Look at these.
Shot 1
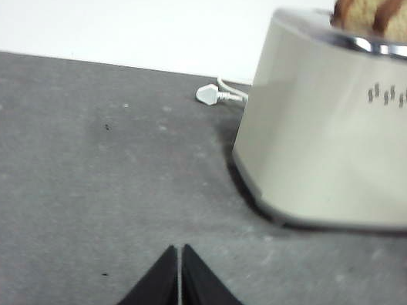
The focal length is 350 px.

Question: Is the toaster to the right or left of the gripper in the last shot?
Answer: Right.

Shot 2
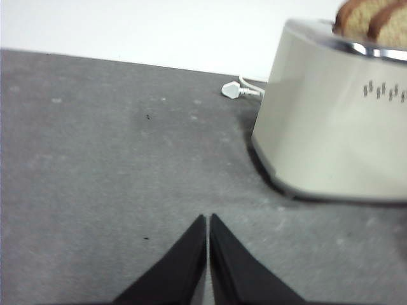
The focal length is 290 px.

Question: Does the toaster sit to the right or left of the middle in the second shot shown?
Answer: Right.

